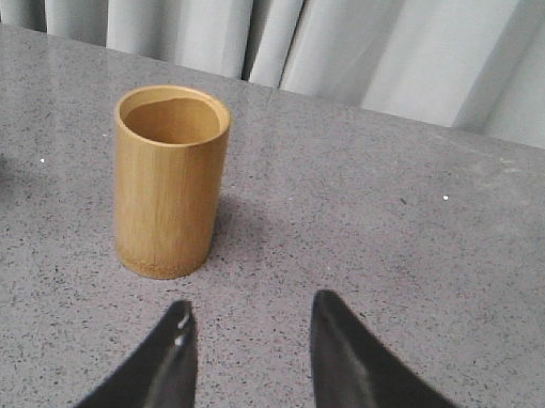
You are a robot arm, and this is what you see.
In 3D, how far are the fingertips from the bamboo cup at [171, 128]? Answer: Roughly 31.3 centimetres.
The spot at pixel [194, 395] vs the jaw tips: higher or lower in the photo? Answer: Lower.
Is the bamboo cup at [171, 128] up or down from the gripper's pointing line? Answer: Down.
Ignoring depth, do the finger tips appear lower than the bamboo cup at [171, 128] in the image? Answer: Yes.
